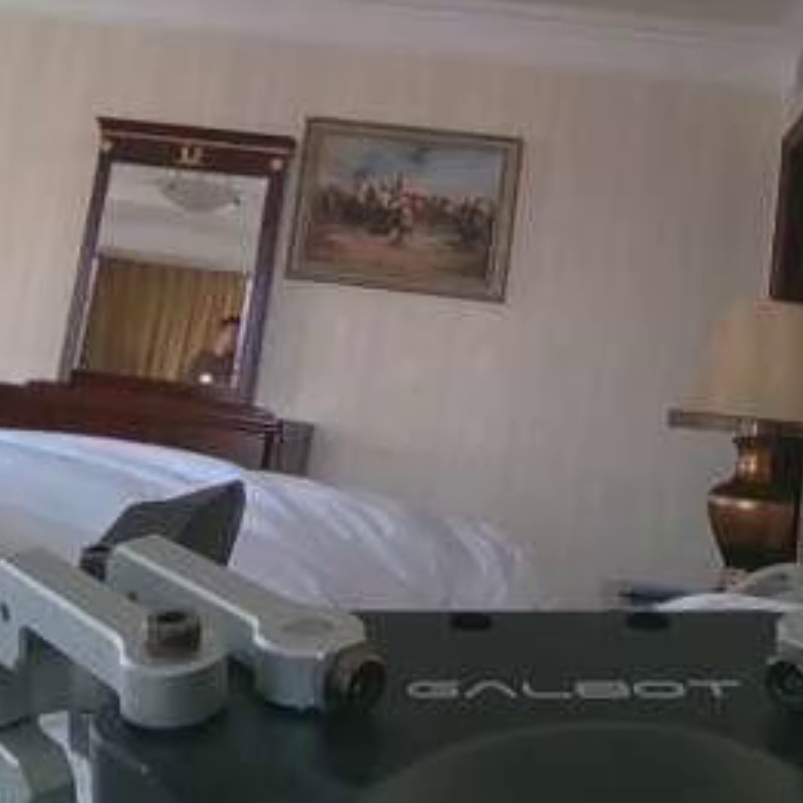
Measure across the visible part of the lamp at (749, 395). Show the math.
Actual size ~ 55.7 cm
Endpoints: (726, 314), (793, 544)
Apparent size = sqrt((793 - 726)**2 + (544 - 314)**2) = 240 px
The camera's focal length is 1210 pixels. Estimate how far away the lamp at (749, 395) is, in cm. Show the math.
Distance from the camera = focal length * actual size / apparent size = 1210 * 55.7 / 240 = 280.8 cm
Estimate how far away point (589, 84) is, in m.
4.369
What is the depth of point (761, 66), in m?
4.340
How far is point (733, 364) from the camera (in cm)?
284.3
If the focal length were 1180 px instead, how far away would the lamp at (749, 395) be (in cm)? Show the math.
Distance from the camera = focal length * actual size / apparent size = 1180 * 55.7 / 240 = 273.9 cm
